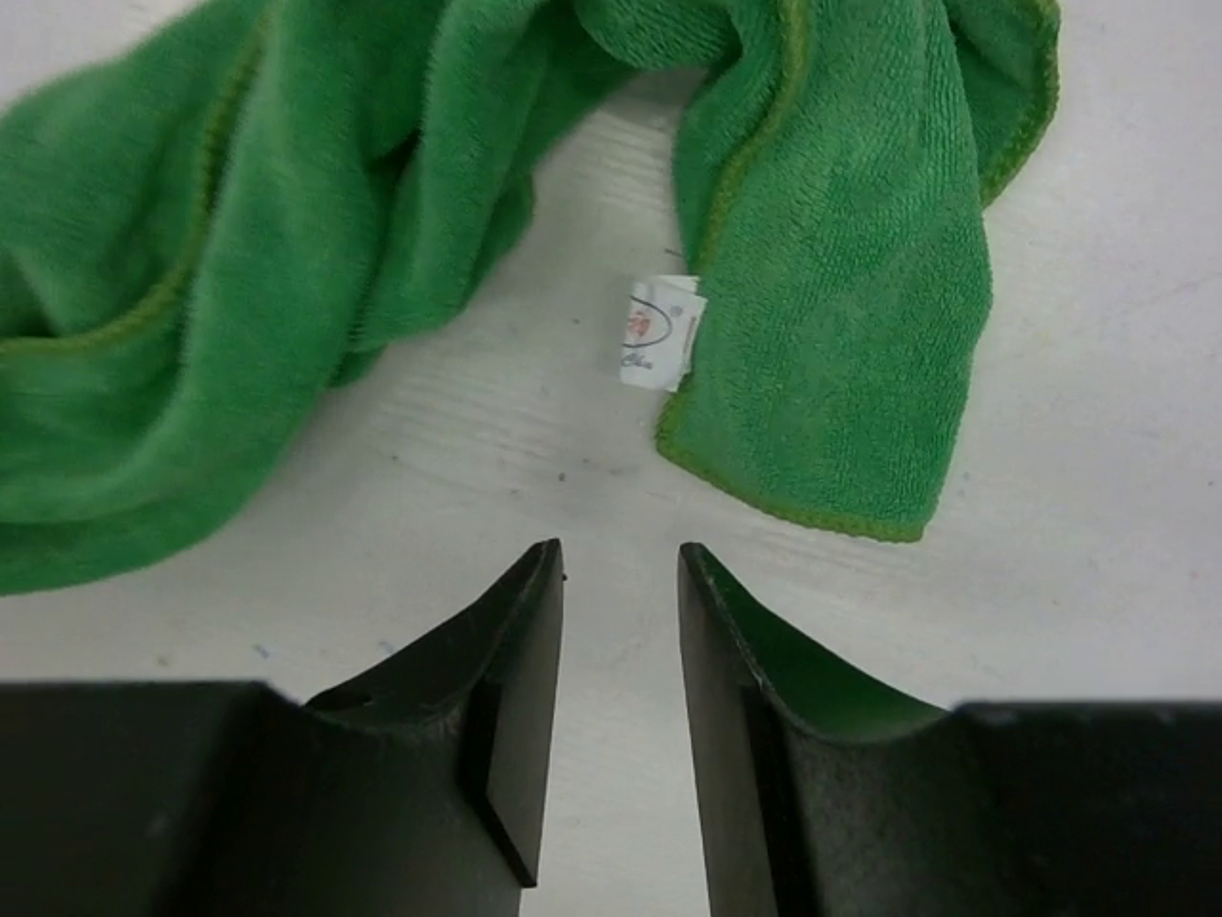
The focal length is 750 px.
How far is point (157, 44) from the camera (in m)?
0.147
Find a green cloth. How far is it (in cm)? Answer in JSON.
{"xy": [256, 199], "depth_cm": 14.1}
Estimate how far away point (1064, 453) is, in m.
0.200
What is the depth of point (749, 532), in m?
0.209
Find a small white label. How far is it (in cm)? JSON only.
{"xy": [663, 316], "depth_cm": 19.0}
